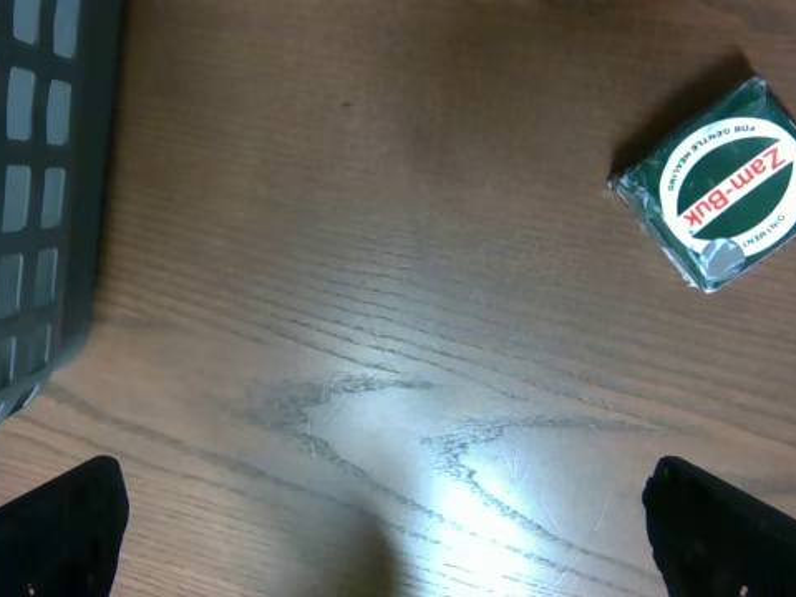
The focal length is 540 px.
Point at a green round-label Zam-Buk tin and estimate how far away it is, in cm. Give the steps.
Position in the image: (735, 184)
Endpoints: (686, 127), (774, 250)
Span in pixels = √((774 − 686)² + (250 − 127)²) = 151 px
Physical span ≈ 6.1 cm
Depth = focal length × physical span ÷ span in pixels = 540 × 6.1 ÷ 151 = 21.8 cm
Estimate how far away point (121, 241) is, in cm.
29.2
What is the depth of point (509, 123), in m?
0.25
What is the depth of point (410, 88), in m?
0.26
